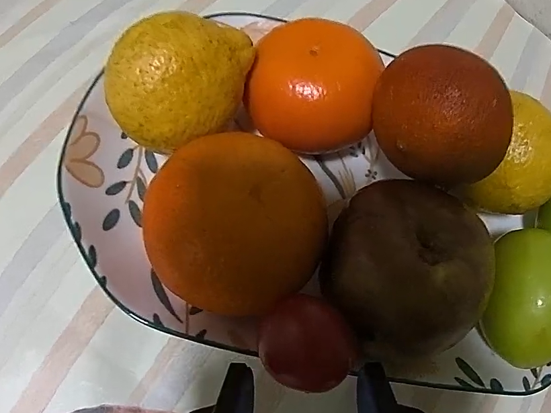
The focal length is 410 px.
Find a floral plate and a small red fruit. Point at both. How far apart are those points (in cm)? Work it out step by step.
Floral plate: at (103, 174), depth ≈ 15.4 cm
Small red fruit: at (308, 350), depth ≈ 11.7 cm
Gap across the image ≈ 10.5 cm
Depth gap = 15.4 − 11.7 = 3.7 cm
Distance = √(gap across the image² + depth gap²) = √(10.5² + 3.7²) = 11.1 cm
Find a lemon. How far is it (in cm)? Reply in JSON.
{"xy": [177, 68], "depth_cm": 12.2}
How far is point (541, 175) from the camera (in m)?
0.158
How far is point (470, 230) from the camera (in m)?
0.132
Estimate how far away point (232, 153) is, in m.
0.125
